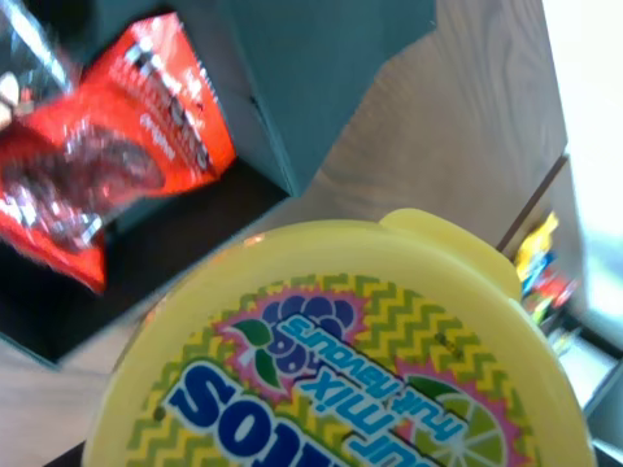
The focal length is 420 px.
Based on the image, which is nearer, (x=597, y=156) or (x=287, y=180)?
(x=287, y=180)

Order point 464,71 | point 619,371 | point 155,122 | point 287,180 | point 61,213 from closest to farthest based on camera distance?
1. point 61,213
2. point 155,122
3. point 287,180
4. point 464,71
5. point 619,371

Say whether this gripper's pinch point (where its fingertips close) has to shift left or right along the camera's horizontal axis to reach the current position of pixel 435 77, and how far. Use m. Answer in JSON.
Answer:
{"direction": "right", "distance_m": 0.129}

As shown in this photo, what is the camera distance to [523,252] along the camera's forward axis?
88.0cm

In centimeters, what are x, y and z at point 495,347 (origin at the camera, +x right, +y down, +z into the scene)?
(2.8, 1.7, 6.2)

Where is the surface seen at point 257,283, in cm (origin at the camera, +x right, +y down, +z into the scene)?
(-0.9, 0.8, 7.0)

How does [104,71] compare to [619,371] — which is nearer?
[104,71]

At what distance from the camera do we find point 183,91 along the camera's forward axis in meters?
0.27

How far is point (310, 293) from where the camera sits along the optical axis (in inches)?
2.68

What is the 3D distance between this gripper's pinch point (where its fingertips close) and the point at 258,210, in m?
0.20

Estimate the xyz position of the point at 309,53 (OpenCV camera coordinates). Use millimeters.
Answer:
(-1, -112, 262)

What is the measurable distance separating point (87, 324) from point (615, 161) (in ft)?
2.78

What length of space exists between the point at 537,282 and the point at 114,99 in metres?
1.01

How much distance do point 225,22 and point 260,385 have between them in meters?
0.20

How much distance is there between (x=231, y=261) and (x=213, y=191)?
24.7 cm

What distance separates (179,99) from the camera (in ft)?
0.87

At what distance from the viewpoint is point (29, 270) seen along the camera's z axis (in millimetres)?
271

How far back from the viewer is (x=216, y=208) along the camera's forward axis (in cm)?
29.8

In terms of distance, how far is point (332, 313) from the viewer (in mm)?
66

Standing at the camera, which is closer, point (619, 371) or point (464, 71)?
point (464, 71)

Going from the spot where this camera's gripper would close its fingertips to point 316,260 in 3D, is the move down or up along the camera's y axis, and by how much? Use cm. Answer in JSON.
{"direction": "up", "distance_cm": 2.9}

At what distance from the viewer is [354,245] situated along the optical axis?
7.0 centimetres

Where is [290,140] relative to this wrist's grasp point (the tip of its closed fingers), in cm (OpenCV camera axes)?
(-1.8, -9.3, 17.7)

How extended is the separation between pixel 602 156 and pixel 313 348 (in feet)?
2.86

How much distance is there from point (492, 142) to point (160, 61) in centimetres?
48.8

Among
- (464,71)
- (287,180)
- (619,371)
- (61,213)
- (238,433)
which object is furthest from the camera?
(619,371)

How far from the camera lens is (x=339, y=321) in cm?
6.6
